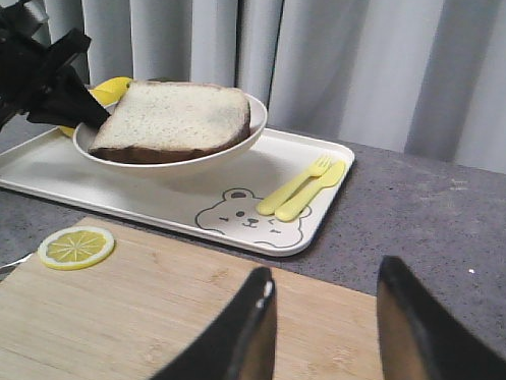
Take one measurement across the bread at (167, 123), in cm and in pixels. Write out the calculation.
True size ≈ 14.4 cm
Edge pixels: (106, 121), (248, 126)
Size in the image = √((248 − 106)² + (126 − 121)²) = 142 px
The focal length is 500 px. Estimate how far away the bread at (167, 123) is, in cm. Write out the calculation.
Distance = focal length × true size ÷ size in the image = 500 × 14.4 ÷ 142 = 50.7 cm
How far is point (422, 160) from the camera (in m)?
0.712
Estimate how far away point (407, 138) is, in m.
0.738
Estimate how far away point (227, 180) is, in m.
0.597
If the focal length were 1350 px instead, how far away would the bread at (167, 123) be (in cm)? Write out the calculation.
Distance = focal length × true size ÷ size in the image = 1350 × 14.4 ÷ 142 = 136.9 cm
